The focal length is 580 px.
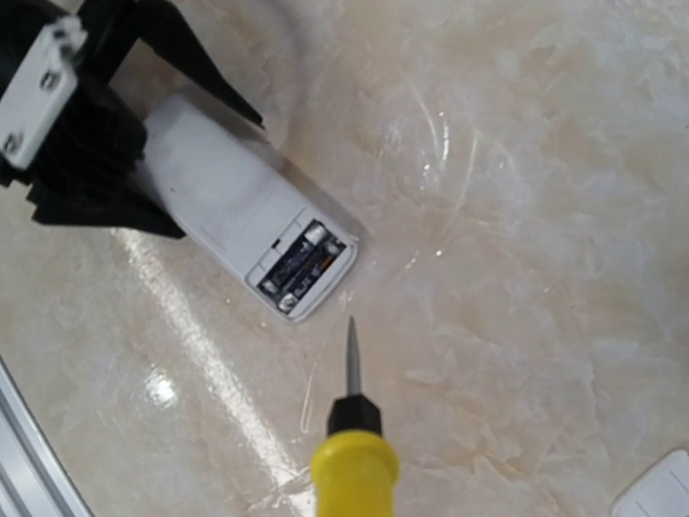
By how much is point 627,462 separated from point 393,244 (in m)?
0.16

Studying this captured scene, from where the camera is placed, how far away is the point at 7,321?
325 mm

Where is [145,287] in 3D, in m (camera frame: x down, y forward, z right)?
(0.016, 0.311, -0.109)

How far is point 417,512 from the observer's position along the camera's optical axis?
0.933 ft

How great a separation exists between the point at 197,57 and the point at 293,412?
181 mm

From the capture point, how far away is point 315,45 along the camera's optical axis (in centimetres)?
30.2

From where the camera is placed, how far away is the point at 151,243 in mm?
311

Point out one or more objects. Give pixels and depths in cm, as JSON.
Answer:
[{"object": "screwdriver", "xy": [353, 445], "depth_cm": 11.4}]

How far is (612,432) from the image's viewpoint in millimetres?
271

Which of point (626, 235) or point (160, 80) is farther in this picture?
point (160, 80)

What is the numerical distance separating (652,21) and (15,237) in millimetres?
383

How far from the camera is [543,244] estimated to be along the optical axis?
280 mm

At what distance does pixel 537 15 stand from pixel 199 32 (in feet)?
0.61

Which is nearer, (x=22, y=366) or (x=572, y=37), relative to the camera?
(x=572, y=37)

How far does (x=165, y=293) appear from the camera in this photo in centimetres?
30.9

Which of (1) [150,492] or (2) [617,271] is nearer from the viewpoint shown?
(2) [617,271]

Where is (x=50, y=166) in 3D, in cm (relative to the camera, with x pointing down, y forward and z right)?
(-2.9, 16.9, -9.1)

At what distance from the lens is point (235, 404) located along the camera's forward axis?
0.987ft
